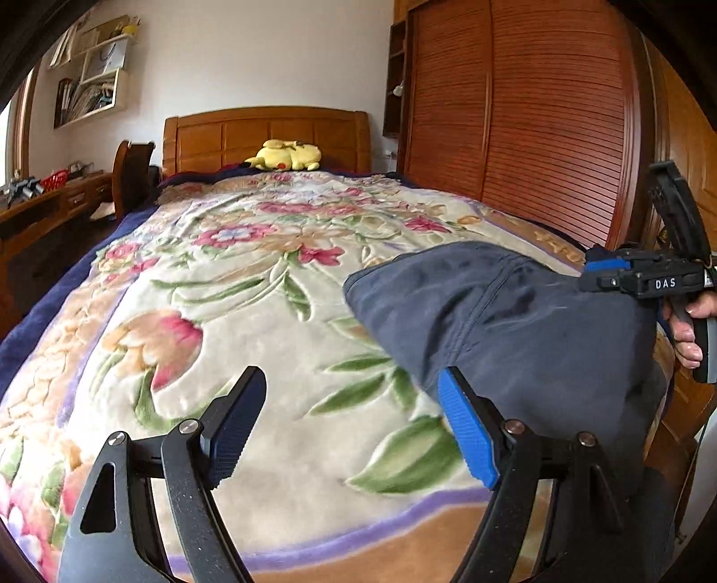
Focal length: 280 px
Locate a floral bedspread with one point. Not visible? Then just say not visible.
x=251, y=287
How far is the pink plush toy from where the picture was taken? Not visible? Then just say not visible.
not visible
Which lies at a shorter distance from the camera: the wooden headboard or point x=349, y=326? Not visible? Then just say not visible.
Point x=349, y=326
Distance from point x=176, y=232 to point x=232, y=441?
77.1 cm
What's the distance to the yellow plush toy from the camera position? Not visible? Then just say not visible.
145.0 cm
